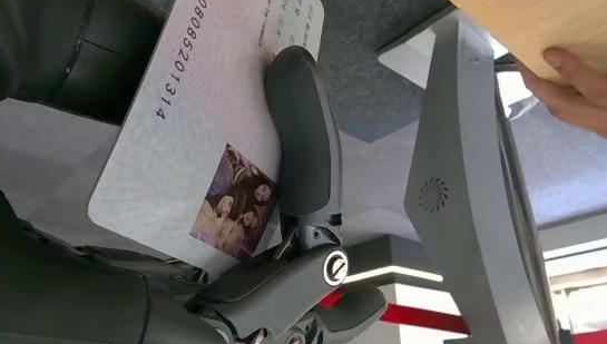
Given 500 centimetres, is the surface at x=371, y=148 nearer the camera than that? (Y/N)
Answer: Y.
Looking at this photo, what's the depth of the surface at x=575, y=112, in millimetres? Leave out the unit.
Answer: 389
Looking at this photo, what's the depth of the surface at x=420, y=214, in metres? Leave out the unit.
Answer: 1.308
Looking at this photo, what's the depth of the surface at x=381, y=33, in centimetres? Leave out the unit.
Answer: 151.2
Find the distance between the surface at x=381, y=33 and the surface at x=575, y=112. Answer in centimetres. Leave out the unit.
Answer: 118.8
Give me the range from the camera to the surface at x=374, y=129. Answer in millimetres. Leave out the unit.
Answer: 2082
